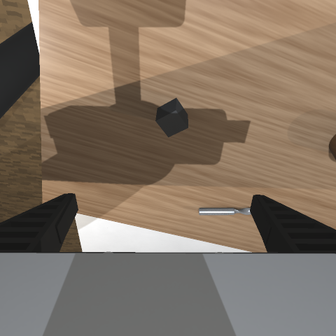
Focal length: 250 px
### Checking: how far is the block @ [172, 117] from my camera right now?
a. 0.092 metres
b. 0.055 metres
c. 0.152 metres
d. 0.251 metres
d

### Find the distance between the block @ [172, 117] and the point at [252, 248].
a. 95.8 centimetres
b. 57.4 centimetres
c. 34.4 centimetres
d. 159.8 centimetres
c

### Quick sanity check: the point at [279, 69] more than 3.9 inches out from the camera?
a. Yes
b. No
a

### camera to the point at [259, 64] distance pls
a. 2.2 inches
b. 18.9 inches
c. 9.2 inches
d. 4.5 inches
c

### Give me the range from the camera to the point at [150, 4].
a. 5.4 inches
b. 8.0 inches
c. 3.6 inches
b

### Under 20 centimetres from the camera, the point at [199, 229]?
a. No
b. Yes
a

